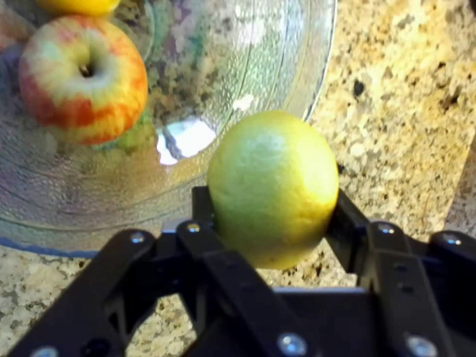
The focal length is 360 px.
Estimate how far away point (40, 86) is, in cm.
21.6
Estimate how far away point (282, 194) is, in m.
0.14
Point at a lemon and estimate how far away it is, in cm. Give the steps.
Pixel: (273, 188)
Endpoints: (217, 150), (326, 228)
Size in the image = sqrt((326 - 217)^2 + (228 - 150)^2) = 134 px
True size ≈ 5.4 cm
Depth = focal length * true size / size in the image = 360 * 5.4 / 134 = 14.5 cm
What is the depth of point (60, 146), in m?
0.30
